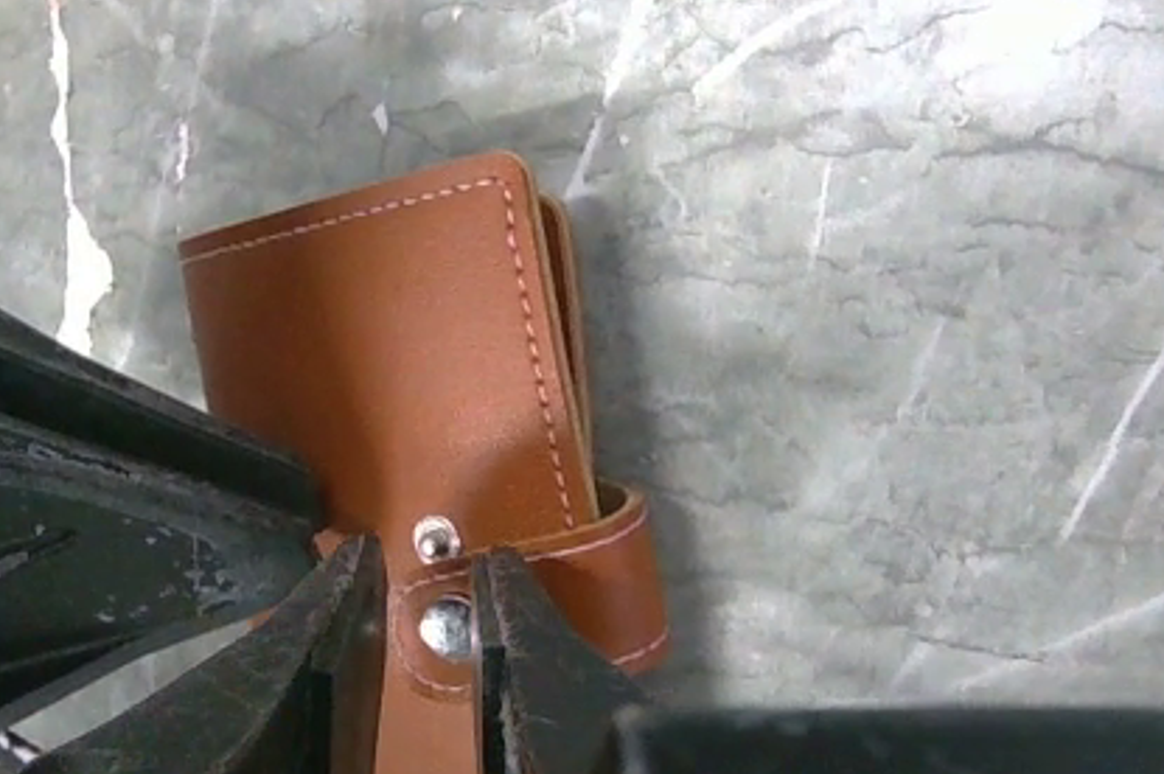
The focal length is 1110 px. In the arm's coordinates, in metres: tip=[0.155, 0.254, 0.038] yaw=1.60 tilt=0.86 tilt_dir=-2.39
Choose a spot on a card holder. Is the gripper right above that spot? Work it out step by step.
Card holder: at (380, 343)
Spot straight below the gripper: (485, 538)
Gap right in the picture ≈ -0.019 m
Gap up in the picture ≈ 0.026 m
Picture right, in the arm's axes = (cos(yaw), sin(yaw)) = (cos(1.60), sin(1.60)) = (-0.029, 1.000)
Picture up, in the arm's axes = (-sin(yaw), cos(yaw)) = (-1.000, -0.029)
Move = gap right × picture right + gap up × picture up = -0.019 × (-0.029, 1.000) + 0.026 × (-1.000, -0.029) = (-0.025, -0.020) m
Goal = tip + move = (0.155, 0.254) + (-0.025, -0.020) = (0.130, 0.234) m
Distance to move = √((-0.025)² + (-0.020)²) = 0.032 m
Lined up (within 0.02 m)? 0.032 ≥ 0.02, so no
